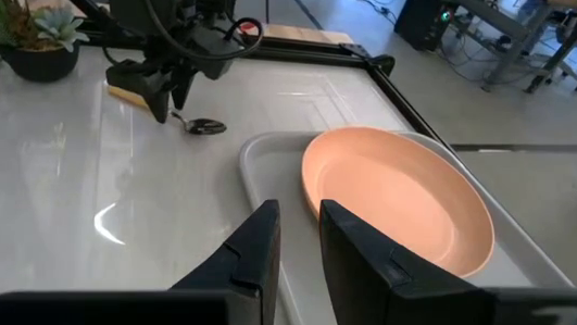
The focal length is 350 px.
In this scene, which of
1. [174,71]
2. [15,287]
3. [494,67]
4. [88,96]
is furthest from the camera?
[494,67]

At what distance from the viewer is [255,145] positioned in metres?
0.471

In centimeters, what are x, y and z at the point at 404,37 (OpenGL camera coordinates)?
(120.5, 129.9, -368.9)

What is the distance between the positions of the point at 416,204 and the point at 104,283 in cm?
38.2

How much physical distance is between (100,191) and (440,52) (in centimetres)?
385.6

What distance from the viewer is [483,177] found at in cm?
213.2

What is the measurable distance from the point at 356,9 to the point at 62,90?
13.244ft

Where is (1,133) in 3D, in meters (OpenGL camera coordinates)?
(-0.337, 0.034, -0.397)

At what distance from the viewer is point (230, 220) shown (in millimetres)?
391

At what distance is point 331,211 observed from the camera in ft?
0.311

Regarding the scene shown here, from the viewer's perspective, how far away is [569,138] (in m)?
2.845

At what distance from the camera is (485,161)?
228.2 cm

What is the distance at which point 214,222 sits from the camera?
0.383 metres

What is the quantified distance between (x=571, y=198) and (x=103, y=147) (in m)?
2.658

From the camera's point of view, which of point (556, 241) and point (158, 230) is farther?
point (556, 241)

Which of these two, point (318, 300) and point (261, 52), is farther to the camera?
point (261, 52)

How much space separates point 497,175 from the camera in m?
2.190

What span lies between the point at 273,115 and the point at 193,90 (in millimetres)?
134

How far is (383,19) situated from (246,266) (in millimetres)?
4354

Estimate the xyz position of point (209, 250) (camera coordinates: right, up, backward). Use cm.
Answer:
(-8.1, -8.9, -35.6)

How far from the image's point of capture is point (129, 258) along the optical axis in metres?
0.328

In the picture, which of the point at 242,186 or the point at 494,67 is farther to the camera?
the point at 494,67

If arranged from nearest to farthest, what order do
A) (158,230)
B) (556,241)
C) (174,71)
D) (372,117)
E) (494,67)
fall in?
(158,230)
(174,71)
(372,117)
(556,241)
(494,67)
